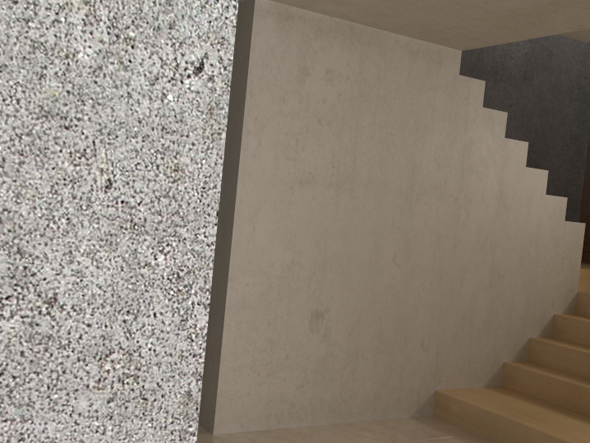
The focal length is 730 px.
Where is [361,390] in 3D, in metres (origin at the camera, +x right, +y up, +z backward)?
(0.43, -1.10, -4.72)

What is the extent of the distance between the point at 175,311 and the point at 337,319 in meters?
4.12

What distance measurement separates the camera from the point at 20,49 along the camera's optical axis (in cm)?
43

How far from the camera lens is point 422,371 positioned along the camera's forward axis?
16.4 ft

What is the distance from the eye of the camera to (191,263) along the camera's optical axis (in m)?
0.50

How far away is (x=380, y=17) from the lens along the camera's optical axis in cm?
430

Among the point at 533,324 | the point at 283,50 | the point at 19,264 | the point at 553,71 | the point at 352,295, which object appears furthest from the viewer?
the point at 553,71

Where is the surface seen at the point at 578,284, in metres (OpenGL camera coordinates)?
(2.23, -0.50, -5.80)

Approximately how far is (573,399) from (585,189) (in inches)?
106

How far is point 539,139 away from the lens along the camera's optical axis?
662 cm

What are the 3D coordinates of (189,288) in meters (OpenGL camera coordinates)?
(-0.07, -0.05, -0.51)

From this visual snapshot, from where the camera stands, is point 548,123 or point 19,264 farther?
point 548,123

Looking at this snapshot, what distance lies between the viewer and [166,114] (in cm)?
49

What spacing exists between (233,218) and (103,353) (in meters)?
3.66

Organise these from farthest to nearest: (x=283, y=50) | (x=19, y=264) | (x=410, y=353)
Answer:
(x=410, y=353)
(x=283, y=50)
(x=19, y=264)

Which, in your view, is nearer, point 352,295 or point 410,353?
point 352,295

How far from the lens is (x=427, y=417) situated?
16.5ft

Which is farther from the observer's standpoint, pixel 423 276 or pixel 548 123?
pixel 548 123

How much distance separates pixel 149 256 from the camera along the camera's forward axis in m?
0.49

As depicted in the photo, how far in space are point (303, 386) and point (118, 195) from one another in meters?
4.13

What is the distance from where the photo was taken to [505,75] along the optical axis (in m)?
6.33

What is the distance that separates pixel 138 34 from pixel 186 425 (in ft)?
0.89

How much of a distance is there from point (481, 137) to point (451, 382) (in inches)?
67.9
